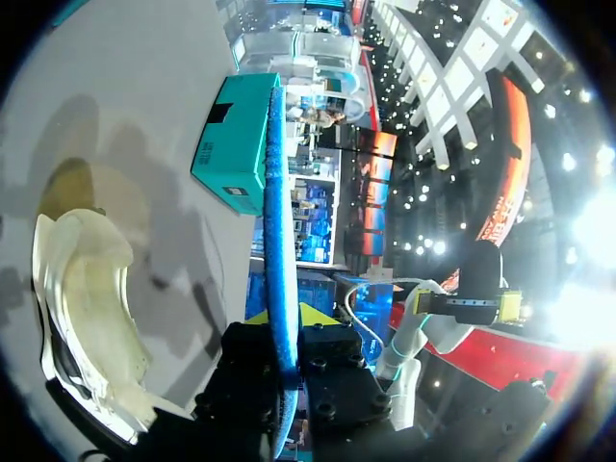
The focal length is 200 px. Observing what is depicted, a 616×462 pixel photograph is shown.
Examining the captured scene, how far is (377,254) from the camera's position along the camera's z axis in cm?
604.5

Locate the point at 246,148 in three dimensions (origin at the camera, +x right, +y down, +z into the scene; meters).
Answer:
(-0.105, -0.158, 0.362)

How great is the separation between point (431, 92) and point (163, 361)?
6.700 metres

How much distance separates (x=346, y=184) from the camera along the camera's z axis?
6211mm

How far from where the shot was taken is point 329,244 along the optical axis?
608.2cm

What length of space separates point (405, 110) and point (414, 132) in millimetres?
1039

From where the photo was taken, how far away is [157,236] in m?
0.279

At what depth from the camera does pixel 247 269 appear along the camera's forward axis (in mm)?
899

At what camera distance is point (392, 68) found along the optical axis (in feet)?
18.146

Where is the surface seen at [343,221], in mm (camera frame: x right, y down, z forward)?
(1273, -264, 6158)

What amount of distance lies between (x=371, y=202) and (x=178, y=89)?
6.428m

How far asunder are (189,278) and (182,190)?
19.2cm

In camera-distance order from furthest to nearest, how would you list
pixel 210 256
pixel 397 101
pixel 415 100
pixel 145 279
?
pixel 397 101, pixel 415 100, pixel 210 256, pixel 145 279

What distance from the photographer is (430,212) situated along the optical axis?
4874mm

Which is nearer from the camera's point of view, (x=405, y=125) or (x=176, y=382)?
(x=176, y=382)

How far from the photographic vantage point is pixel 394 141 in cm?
605.4

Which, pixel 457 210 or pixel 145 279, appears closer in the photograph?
pixel 145 279

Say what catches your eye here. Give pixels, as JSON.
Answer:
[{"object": "white shoe", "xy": [88, 290]}, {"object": "blue insole", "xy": [276, 192]}]
